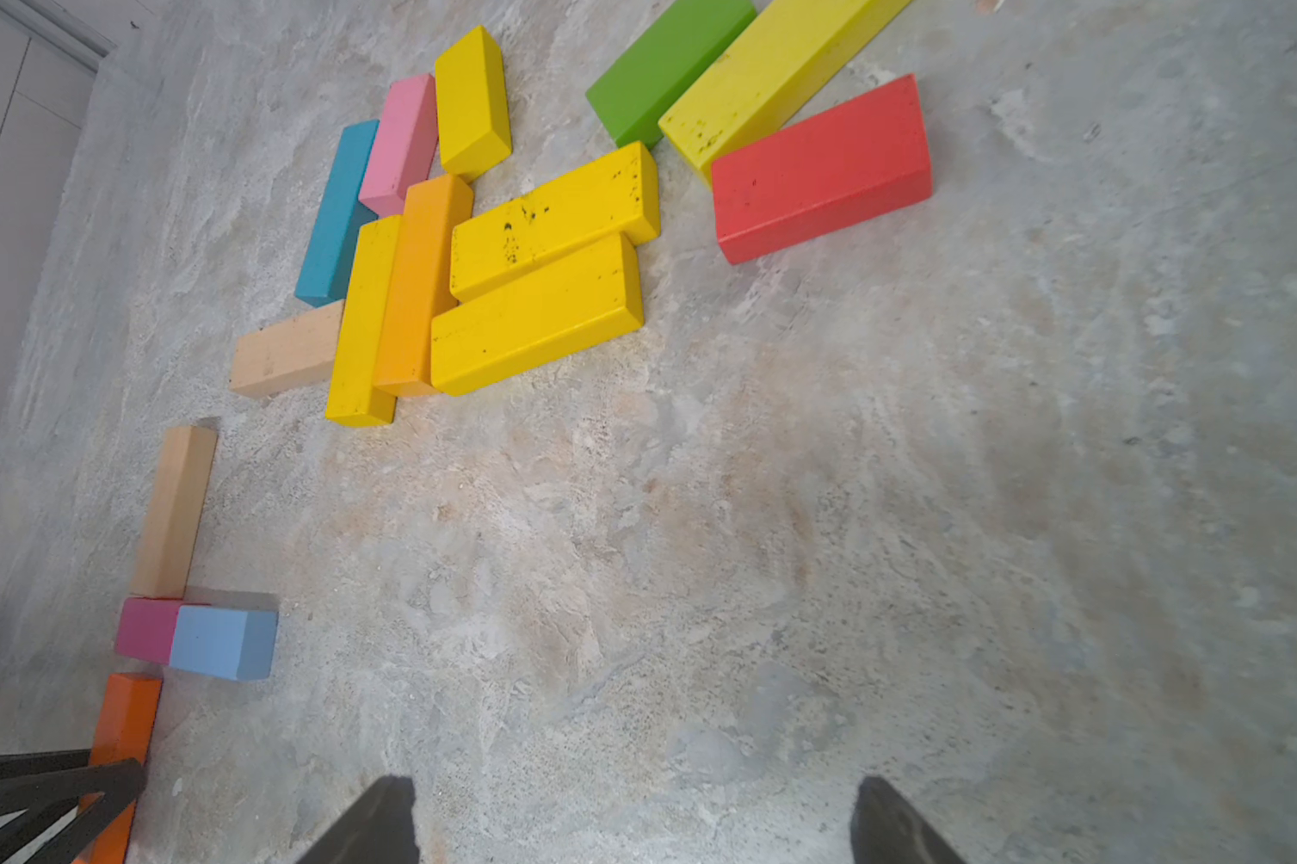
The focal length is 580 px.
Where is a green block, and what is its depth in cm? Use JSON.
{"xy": [682, 43], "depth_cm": 20.9}
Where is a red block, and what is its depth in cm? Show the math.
Location: (836, 169)
Edges: (803, 121), (840, 228)
Span in pixels = √((840 − 803)² + (228 − 121)²) = 113 px
True span ≈ 3.3 cm
Distance from the camera = focal length × true span / span in pixels = 580 × 3.3 / 113 = 16.9 cm
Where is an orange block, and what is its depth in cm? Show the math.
Location: (441, 197)
Edges: (405, 397), (443, 176)
Span in pixels = √((443 − 405)² + (397 − 176)²) = 224 px
True span ≈ 9.4 cm
Distance from the camera = focal length × true span / span in pixels = 580 × 9.4 / 224 = 24.3 cm
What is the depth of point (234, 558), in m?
0.303
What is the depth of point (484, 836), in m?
0.197
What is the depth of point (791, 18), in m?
0.189
